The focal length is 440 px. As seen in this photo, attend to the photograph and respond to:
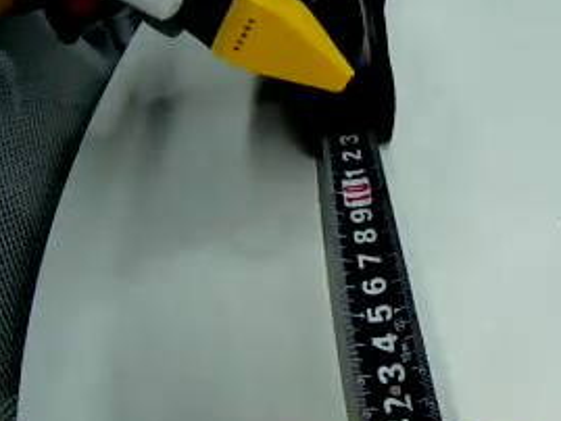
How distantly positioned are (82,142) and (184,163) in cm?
9.4

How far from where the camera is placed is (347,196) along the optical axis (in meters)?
0.161

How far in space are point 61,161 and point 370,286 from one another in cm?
22.5

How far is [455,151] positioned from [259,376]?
122 mm

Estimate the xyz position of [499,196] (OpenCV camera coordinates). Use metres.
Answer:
(0.085, -0.006, 0.158)

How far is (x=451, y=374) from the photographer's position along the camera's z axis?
0.126 meters

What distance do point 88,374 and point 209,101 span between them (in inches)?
6.14

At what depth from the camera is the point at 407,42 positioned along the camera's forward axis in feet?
0.768

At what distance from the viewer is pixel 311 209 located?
0.180 meters

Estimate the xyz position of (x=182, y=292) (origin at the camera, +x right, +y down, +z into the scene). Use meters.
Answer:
(-0.040, 0.032, 0.173)

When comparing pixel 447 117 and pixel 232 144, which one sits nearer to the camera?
pixel 447 117

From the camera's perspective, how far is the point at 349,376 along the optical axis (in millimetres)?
134

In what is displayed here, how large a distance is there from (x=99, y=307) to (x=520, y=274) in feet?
0.564

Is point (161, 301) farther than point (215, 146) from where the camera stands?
No

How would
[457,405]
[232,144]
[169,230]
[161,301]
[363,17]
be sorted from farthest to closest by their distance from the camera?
[232,144] > [169,230] > [161,301] > [363,17] > [457,405]

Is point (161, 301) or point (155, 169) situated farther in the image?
point (155, 169)

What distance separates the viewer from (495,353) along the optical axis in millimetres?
125

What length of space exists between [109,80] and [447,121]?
0.252 meters

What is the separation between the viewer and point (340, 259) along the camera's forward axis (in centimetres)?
14.5

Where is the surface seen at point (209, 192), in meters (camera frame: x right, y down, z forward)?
(-0.033, -0.008, 0.202)

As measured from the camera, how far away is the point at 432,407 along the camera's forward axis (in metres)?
0.109

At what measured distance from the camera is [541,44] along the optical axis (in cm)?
20.9

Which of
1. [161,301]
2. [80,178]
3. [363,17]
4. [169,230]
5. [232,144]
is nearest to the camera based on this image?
[363,17]
